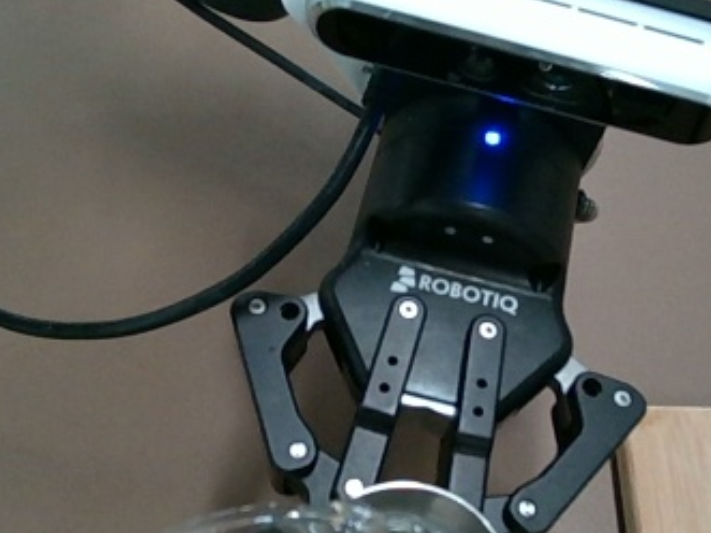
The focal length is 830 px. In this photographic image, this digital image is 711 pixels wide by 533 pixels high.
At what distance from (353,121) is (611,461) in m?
0.23

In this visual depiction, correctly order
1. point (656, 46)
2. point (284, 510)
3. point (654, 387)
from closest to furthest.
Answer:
point (284, 510), point (656, 46), point (654, 387)

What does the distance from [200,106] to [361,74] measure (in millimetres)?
251

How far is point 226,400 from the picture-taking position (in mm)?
373

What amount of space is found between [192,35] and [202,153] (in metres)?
0.10

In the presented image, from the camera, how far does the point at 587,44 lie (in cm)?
18.5

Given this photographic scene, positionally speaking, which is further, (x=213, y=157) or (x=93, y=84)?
(x=93, y=84)

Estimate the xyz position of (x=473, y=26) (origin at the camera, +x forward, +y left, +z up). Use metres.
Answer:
(0.185, -0.026, 0.053)

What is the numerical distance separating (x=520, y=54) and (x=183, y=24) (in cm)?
38.3

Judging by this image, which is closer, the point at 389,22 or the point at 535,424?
the point at 389,22

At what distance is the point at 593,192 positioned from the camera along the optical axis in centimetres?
43.9

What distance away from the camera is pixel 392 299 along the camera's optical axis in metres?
0.23

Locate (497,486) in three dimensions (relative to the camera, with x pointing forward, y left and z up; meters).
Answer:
(0.346, -0.060, -0.093)

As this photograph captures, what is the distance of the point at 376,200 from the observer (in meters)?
0.23

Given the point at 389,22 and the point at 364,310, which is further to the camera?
the point at 364,310

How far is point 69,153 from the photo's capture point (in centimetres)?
46.4

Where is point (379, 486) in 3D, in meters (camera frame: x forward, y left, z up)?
(0.200, -0.006, -0.054)

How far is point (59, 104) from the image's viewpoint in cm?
48.7

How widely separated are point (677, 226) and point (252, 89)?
25.0cm

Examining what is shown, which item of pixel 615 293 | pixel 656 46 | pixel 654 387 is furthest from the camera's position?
pixel 615 293

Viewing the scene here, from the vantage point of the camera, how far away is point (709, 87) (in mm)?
185

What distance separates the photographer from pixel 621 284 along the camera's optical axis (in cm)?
40.4
